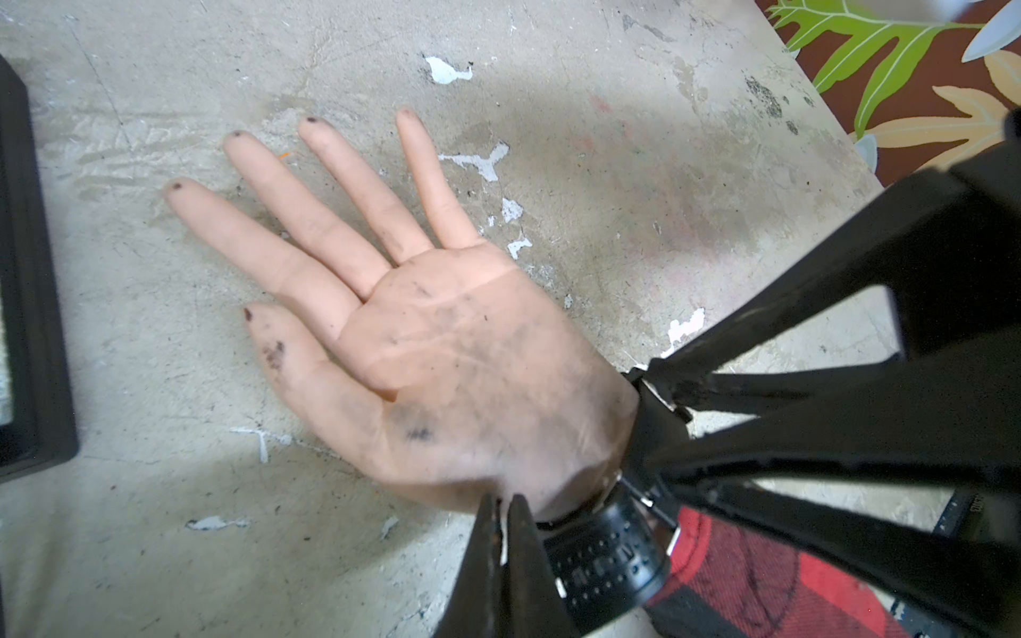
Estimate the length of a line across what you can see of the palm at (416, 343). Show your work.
Actual size ≈ 16.2 cm
Edge pixels: (254, 138), (553, 516)
Apparent size = √((553 - 254)² + (516 - 138)²) = 482 px
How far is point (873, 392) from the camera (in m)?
0.061
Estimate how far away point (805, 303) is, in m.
0.090
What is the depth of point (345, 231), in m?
0.132
